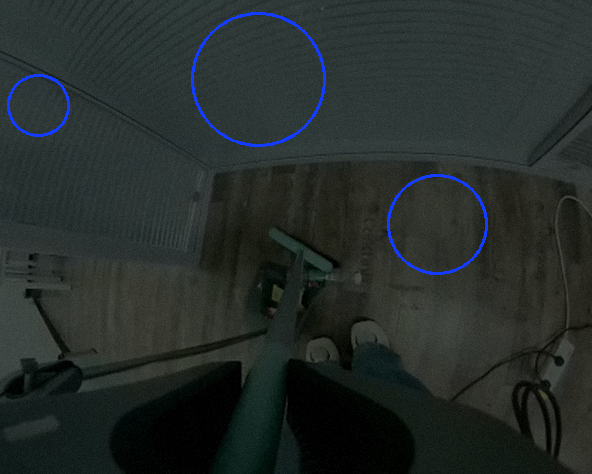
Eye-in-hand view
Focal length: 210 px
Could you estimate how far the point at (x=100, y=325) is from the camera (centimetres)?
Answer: 113.3
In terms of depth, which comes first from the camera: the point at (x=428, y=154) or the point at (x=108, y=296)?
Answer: point at (x=428, y=154)
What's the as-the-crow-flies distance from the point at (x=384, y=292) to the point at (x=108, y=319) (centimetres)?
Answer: 170.7
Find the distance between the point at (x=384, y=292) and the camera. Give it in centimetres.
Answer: 63.7
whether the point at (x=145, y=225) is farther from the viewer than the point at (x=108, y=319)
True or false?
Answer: False
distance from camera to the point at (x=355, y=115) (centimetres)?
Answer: 57.4
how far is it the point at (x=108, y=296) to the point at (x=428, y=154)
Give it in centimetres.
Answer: 194.5
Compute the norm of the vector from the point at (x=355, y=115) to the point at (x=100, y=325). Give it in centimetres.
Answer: 200.9
